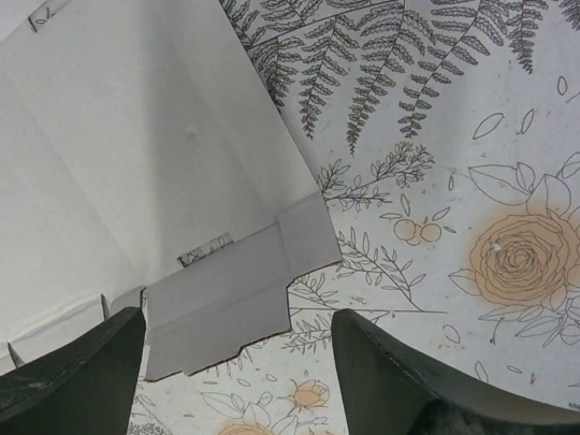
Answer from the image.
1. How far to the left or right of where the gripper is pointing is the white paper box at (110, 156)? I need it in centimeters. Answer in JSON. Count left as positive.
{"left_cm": 5.9}
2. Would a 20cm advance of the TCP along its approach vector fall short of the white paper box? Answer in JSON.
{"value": false}
